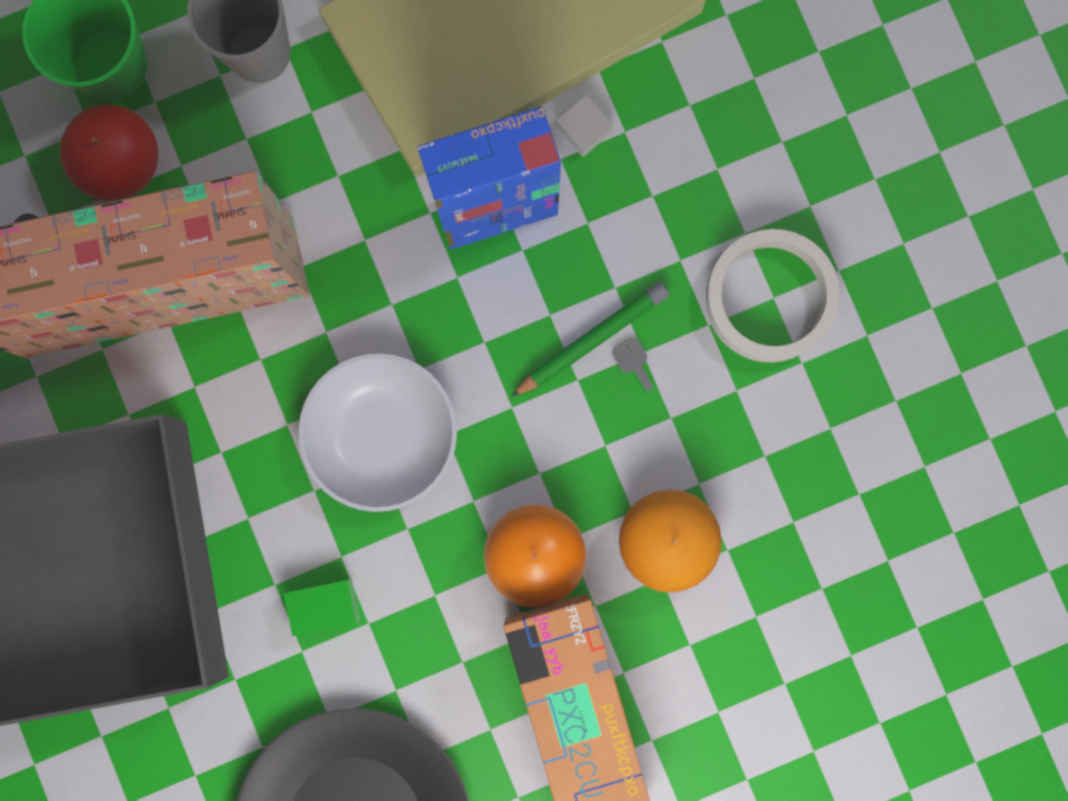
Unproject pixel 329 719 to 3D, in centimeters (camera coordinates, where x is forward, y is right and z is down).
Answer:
(114.8, -14.5, 22.6)

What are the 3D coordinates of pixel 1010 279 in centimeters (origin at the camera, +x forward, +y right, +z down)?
(118.8, 35.0, -8.9)

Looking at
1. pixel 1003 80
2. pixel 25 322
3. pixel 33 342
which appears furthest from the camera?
pixel 1003 80

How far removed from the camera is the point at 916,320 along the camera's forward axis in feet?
3.892

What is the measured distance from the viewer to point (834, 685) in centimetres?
116.7

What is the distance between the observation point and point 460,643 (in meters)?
1.170

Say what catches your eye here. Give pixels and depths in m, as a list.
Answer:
- cup (243, 36): 1.200 m

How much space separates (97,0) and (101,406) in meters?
0.291

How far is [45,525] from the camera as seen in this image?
117.5 centimetres

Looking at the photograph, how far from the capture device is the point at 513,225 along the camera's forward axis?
1.176m

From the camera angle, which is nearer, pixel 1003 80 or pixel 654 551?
pixel 654 551

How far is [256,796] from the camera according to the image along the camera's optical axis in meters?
1.147

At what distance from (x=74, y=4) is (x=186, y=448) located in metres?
0.326

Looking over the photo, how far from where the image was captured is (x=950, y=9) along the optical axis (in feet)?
3.950

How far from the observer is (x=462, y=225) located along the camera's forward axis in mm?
1117

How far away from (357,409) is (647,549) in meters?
0.237

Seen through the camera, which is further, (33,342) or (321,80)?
(321,80)

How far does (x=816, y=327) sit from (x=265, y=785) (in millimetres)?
510
